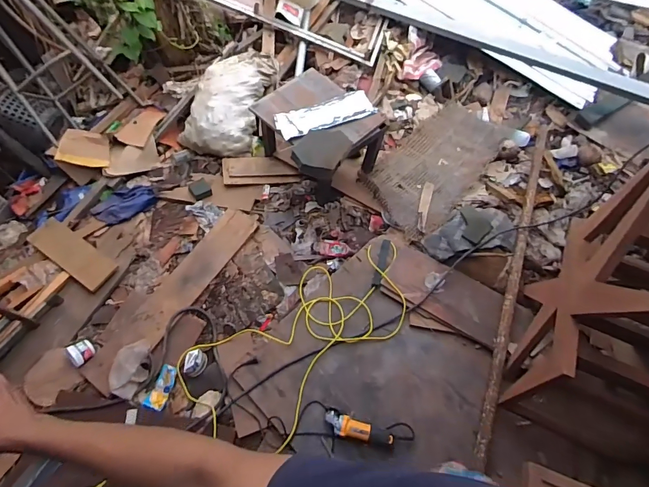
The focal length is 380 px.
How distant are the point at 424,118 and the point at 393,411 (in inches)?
66.91

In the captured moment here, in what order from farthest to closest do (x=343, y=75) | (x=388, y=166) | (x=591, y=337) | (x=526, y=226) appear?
(x=343, y=75) → (x=388, y=166) → (x=526, y=226) → (x=591, y=337)

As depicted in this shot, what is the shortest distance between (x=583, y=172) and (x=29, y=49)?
304.0cm

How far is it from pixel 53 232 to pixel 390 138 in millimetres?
1863

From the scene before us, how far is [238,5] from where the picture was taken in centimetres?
236.8

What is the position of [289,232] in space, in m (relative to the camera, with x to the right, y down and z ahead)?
(-0.175, -0.056, 1.904)

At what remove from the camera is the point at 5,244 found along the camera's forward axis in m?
1.86

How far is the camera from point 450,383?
1553 mm

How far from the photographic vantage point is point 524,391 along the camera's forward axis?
1425mm

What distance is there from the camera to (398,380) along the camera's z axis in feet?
5.10

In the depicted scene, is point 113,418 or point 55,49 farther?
point 55,49

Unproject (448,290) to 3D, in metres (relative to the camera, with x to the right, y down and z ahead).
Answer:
(0.561, 0.211, 1.729)

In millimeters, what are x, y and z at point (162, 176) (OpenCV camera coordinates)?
(-871, -360, 2065)

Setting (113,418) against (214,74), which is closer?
(113,418)

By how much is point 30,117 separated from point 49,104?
0.769ft

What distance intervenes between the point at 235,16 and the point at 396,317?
2.02 metres

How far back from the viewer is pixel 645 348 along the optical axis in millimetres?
1528

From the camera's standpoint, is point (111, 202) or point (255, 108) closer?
point (255, 108)

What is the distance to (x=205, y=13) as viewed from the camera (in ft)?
7.23

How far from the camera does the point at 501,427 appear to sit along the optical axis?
1428 millimetres

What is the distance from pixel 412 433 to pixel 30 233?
1976 mm

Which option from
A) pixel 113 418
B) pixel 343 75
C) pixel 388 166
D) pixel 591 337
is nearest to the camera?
pixel 113 418

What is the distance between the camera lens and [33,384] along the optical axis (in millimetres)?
1543
